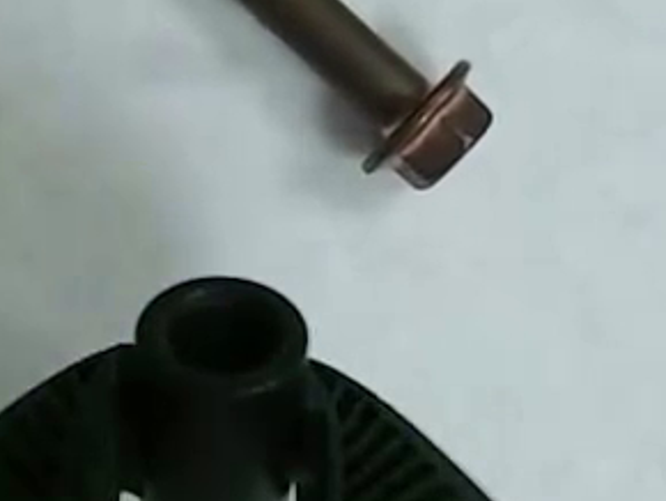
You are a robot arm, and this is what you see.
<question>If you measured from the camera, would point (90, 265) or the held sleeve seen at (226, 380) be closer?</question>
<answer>The held sleeve seen at (226, 380).</answer>
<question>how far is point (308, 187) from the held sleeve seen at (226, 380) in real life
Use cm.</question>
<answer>4.3 cm.</answer>
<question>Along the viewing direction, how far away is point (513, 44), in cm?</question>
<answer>15.5 cm.</answer>
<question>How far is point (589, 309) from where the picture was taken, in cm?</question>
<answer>15.8 cm.</answer>
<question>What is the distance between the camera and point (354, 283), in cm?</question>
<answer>15.2 cm.</answer>
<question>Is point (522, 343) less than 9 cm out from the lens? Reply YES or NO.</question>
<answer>NO.</answer>
